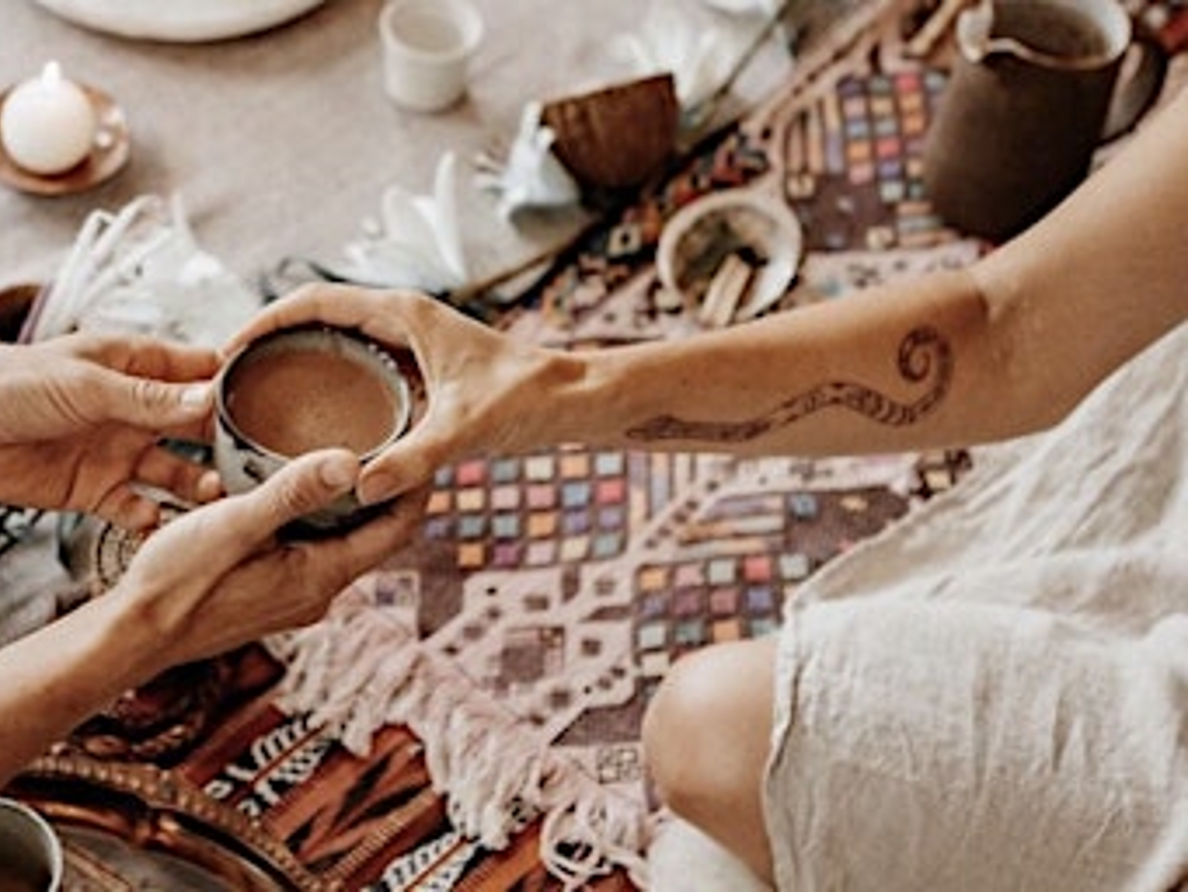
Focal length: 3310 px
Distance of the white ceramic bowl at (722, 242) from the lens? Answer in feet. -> 5.8 ft
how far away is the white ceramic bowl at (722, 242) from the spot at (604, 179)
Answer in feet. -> 0.2 ft
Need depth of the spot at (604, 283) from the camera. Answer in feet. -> 5.7 ft
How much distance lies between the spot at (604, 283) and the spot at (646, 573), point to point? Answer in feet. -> 0.6 ft
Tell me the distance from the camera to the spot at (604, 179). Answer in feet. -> 5.8 ft
